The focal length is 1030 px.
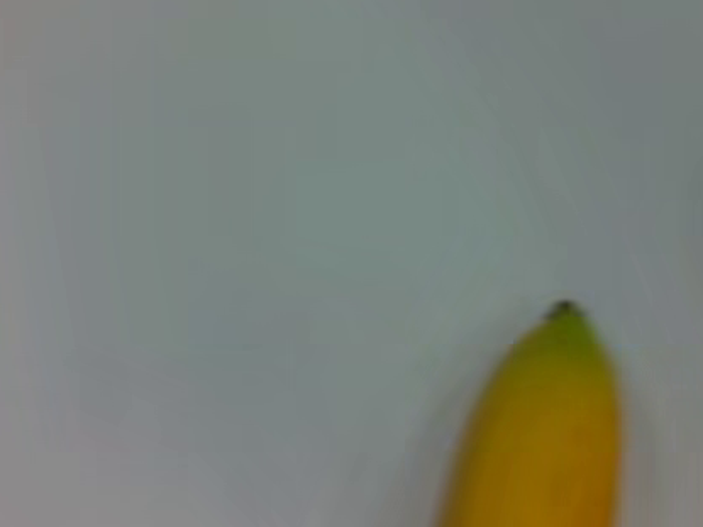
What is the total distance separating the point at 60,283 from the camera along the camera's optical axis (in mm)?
312

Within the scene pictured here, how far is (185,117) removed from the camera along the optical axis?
339 millimetres

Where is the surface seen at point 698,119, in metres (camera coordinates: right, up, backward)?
(0.112, 0.047, -0.344)

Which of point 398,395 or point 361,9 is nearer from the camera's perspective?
point 398,395

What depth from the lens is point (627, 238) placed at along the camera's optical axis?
325 millimetres

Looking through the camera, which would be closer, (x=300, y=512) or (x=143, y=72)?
(x=300, y=512)

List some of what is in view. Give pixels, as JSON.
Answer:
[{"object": "banana", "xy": [525, 480]}]

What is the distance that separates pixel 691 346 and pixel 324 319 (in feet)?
0.350

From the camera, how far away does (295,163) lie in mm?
332

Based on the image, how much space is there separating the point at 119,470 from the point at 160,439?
0.014 metres

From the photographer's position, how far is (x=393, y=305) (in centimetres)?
31.3

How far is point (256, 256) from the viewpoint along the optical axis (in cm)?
31.8

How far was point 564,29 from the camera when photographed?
0.360 m

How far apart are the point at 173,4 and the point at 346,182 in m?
0.097

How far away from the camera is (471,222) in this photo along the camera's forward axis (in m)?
0.325

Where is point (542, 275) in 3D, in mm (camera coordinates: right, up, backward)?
(58, -3, -319)

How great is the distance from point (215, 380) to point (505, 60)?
0.485 feet
